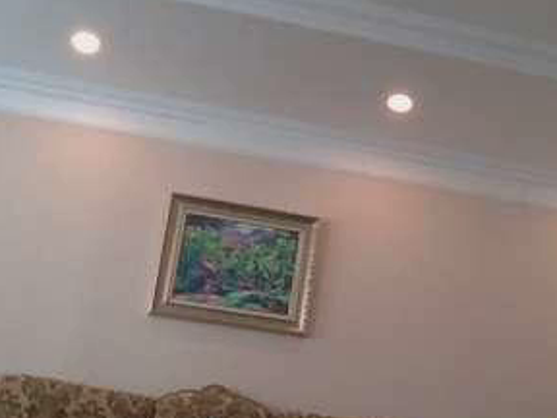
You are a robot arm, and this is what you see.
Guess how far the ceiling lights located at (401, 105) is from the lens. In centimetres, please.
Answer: 380.9 cm
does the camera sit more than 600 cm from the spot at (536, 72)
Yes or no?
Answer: No
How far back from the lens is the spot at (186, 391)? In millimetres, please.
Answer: 3526 mm
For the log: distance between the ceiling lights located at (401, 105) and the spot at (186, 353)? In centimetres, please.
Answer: 162.8 cm
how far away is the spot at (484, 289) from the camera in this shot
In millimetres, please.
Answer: 4009 mm
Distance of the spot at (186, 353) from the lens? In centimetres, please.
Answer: 372.6 cm
